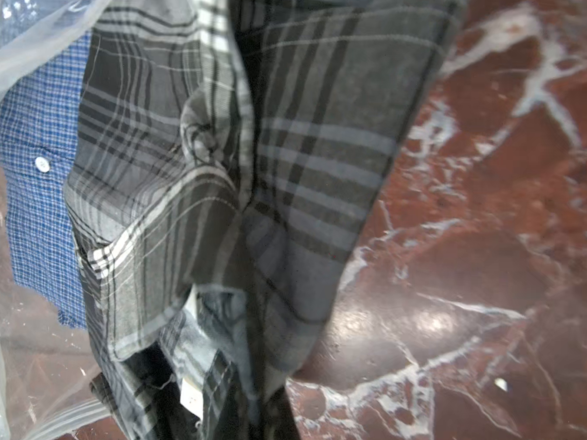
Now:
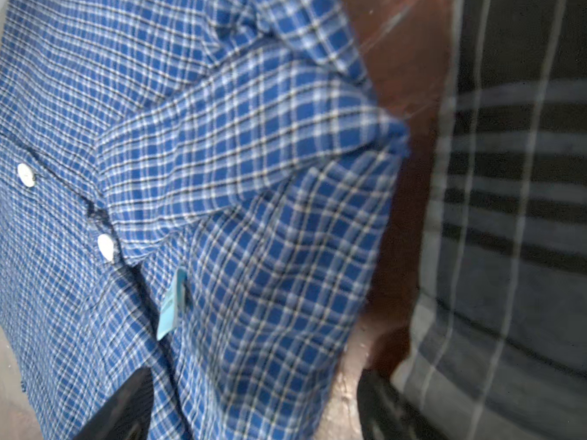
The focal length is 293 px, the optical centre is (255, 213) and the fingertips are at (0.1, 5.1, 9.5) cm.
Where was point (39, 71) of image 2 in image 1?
[39, 96]
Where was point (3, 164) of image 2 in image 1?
[20, 162]
